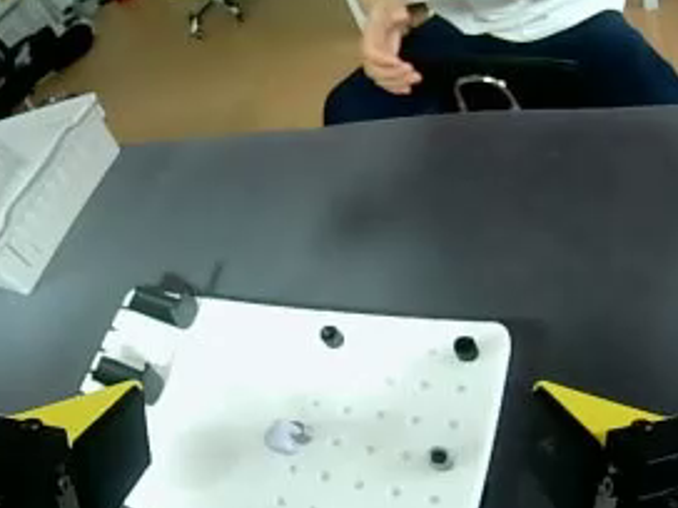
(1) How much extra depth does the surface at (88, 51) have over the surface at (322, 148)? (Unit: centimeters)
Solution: 331.9
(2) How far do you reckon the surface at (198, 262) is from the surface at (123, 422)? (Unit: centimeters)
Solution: 32.6
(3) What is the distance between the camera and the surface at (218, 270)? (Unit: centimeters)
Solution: 40.0
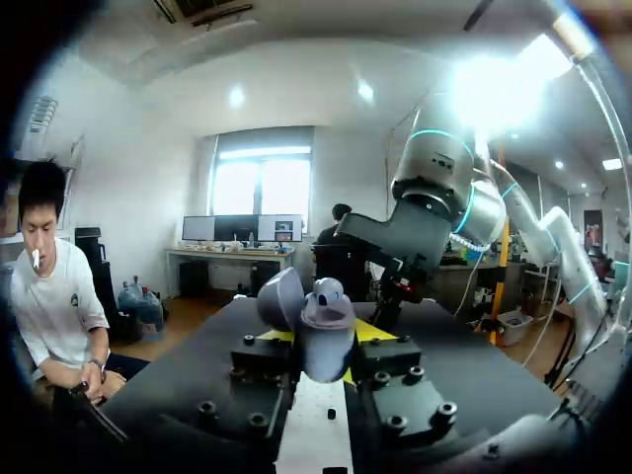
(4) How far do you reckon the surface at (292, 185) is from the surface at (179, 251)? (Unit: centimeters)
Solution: 182.1
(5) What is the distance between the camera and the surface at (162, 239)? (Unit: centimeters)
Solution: 216.9
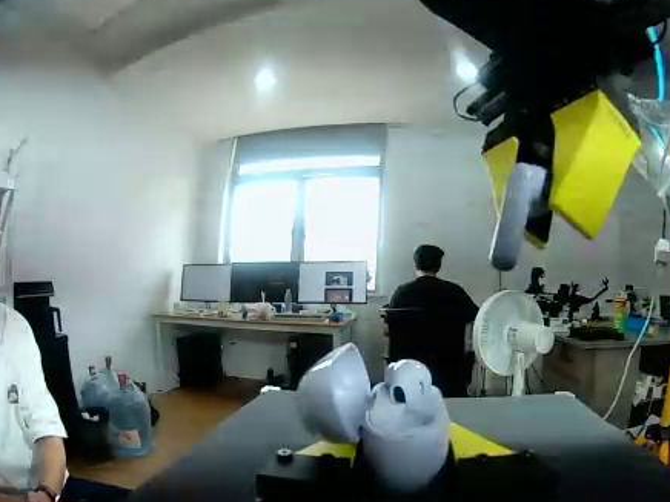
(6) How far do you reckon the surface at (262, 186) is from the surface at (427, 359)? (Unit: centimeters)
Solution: 243.2
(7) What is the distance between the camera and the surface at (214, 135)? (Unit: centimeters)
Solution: 313.9
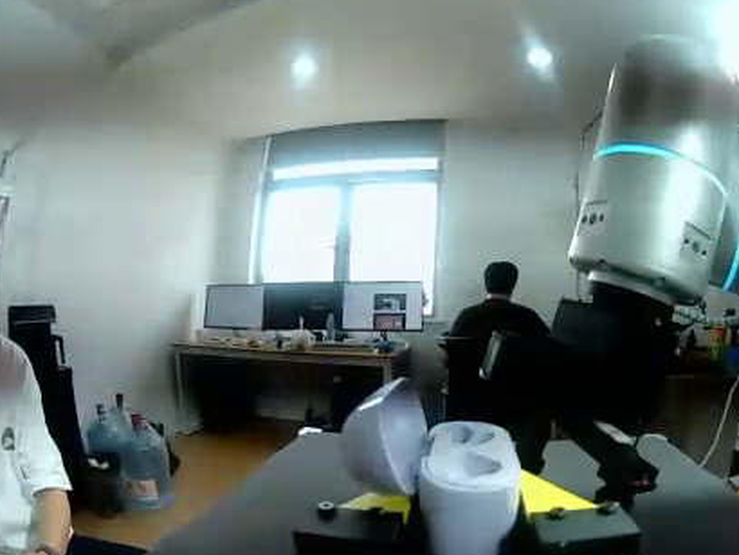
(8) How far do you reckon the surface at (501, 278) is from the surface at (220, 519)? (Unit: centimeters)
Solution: 189.3
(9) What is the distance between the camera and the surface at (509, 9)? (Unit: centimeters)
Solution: 159.5
